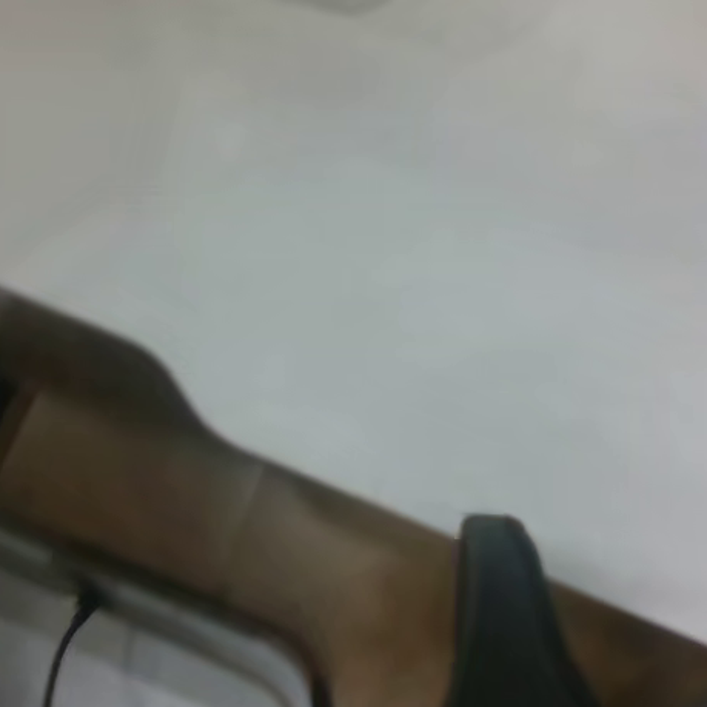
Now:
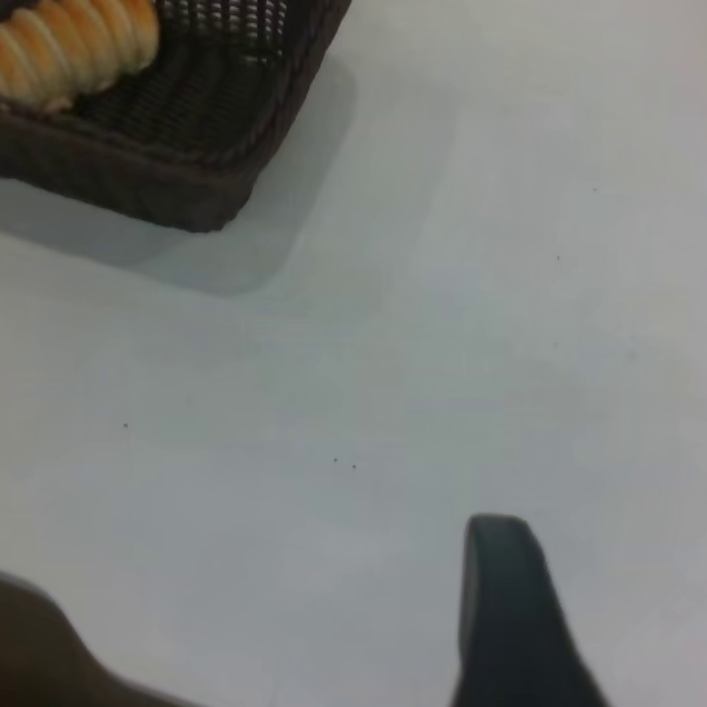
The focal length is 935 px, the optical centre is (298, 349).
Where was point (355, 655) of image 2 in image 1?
[467, 438]
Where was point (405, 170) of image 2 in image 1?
out of view
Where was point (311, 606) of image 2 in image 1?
[425, 386]
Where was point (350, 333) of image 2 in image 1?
[487, 73]
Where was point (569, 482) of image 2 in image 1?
out of view
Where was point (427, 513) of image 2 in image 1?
[558, 293]
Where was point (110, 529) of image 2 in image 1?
[216, 296]
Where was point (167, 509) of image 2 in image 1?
[275, 277]
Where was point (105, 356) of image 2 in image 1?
[205, 97]
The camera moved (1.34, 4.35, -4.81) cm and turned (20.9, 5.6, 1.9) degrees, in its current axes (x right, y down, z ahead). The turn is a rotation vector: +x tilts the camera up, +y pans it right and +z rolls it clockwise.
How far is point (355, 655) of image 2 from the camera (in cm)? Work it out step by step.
In image 1: (467, 438)
Lens distortion: small
Corrected for the turn = (467, 438) rotated by (-20.9, -5.6, -1.9) degrees = (395, 803)
Disparity in y = 803 - 655 = 148 px
Pixels from centre = 803 - 349 = 454 px
Depth = (focal length × move down - pixels from centre × move ahead) / disparity = (935 × 4.35 - 454 × (-4.81)) / 148 = (4067.25 - (-2183.74)) / 148 = 6250.99 / 148 = 42.2 cm
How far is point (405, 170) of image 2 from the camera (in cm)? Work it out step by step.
In image 1: out of view, so can't triangulate
Estimated depth ≈ 56.5 cm
